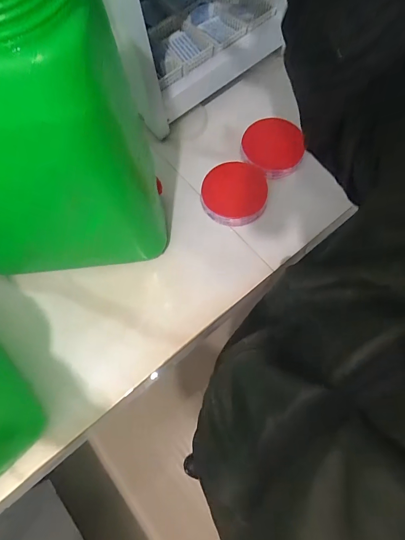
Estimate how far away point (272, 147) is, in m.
0.62
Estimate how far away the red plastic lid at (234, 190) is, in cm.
60.2
